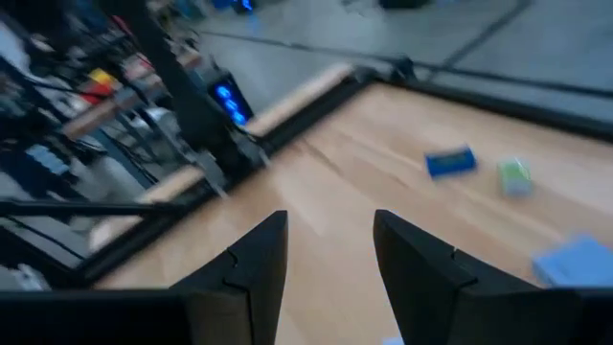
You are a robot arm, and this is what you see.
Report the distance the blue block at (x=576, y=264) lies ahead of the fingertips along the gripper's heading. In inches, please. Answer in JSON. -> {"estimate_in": 5.3}
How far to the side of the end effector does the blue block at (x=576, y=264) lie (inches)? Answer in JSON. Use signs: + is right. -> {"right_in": 9.2}
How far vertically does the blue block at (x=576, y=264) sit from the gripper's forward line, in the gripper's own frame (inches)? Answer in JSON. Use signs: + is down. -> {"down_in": 4.8}
